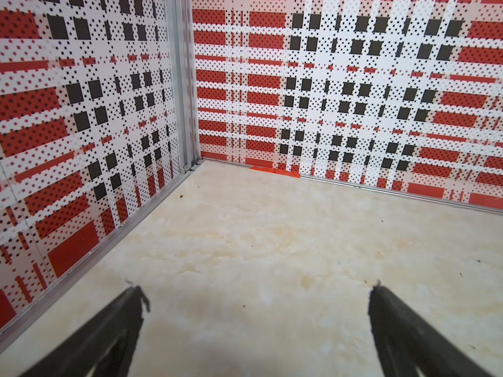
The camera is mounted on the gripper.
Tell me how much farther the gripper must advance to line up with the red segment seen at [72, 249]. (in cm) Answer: 18.2 cm
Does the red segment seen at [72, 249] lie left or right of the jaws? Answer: left
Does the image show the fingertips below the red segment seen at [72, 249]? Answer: yes
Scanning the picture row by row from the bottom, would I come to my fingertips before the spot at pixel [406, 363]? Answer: no
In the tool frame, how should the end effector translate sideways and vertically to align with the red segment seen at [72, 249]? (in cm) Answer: 24.6 cm left; 15.1 cm down
